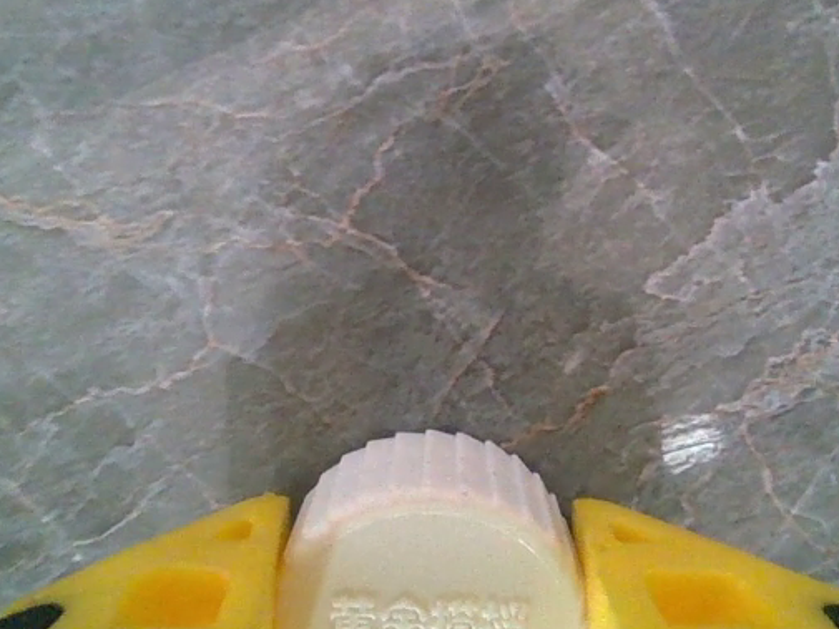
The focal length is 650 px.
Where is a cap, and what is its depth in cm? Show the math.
Location: (429, 578)
Endpoints: (283, 562), (575, 562)
Apparent span = 575 − 283 = 292 px
Real span ≈ 3.5 cm
Depth = focal length × real span ÷ apparent span = 650 × 3.5 ÷ 292 = 7.8 cm
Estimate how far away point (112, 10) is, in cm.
8.0
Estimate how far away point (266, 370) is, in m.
0.091
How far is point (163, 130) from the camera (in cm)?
8.3
